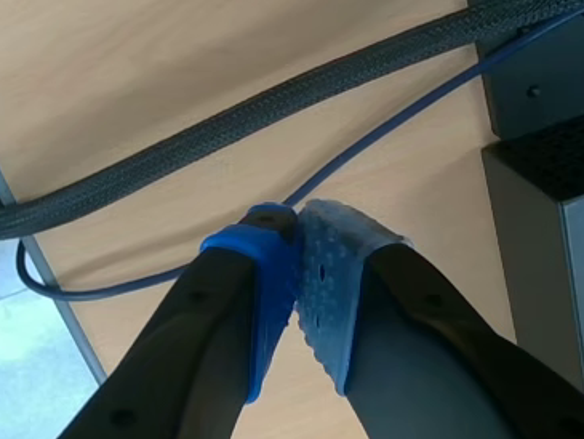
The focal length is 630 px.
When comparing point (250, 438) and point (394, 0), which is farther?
point (250, 438)

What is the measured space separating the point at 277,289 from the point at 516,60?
23.6cm

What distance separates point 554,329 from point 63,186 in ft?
0.81

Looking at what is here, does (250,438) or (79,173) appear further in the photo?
(250,438)

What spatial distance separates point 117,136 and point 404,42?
0.457ft

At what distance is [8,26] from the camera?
0.27m

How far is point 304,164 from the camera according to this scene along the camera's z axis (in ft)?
1.04

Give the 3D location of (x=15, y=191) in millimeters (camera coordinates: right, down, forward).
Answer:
(-137, -14, 301)

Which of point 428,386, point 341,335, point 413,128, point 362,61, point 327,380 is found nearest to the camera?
point 428,386

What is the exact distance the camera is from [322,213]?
0.407 feet

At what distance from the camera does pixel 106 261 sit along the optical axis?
12.65 inches

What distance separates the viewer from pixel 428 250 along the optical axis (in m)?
0.35

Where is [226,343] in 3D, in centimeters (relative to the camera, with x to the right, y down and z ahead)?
(-0.9, 1.8, 9.0)

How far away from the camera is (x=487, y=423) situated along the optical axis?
0.07 meters

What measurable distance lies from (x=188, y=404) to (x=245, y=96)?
24.3 cm

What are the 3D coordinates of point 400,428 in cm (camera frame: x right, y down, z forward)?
(1.6, 3.1, 9.6)

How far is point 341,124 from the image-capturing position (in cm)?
31.2

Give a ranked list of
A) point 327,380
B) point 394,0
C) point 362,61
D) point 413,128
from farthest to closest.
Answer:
1. point 327,380
2. point 413,128
3. point 394,0
4. point 362,61

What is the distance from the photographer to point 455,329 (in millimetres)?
85

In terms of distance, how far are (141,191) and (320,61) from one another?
0.11 m

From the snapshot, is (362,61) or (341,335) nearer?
(341,335)

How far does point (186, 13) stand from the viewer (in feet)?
0.93

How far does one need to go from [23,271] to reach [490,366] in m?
0.30
